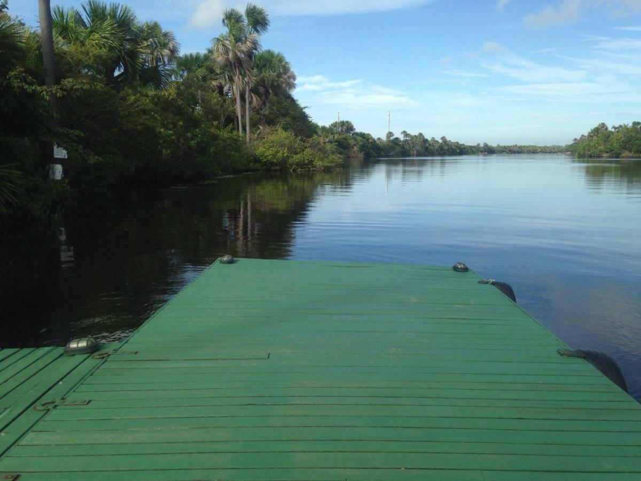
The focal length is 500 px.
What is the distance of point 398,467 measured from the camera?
8.54 ft

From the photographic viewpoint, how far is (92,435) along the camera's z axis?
2.90 metres

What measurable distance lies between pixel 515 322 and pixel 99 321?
537cm

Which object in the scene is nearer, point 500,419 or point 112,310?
point 500,419

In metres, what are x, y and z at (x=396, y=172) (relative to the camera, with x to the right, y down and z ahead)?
(7.69, -6.88, 50.81)

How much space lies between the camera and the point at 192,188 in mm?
27328

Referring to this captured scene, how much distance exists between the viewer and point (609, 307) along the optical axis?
318 inches

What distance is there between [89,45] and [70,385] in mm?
18287

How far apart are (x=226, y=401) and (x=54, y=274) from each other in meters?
7.37

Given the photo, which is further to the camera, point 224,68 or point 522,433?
point 224,68

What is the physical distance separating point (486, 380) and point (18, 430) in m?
3.12

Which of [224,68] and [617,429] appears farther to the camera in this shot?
[224,68]

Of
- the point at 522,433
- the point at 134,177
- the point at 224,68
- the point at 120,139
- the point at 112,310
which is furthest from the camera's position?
the point at 224,68

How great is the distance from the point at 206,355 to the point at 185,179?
29.2 metres

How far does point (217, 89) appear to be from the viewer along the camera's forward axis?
5072 cm

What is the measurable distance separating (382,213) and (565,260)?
855 centimetres

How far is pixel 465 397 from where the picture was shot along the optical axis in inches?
135

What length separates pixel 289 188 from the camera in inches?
1162

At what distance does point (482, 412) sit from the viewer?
10.5 ft

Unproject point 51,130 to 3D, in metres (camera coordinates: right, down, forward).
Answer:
(-6.93, -2.82, 12.94)

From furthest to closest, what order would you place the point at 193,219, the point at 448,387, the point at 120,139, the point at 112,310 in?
the point at 120,139, the point at 193,219, the point at 112,310, the point at 448,387

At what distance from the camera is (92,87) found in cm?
1669

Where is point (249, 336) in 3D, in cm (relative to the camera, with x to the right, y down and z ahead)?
(-66, 88, 463)
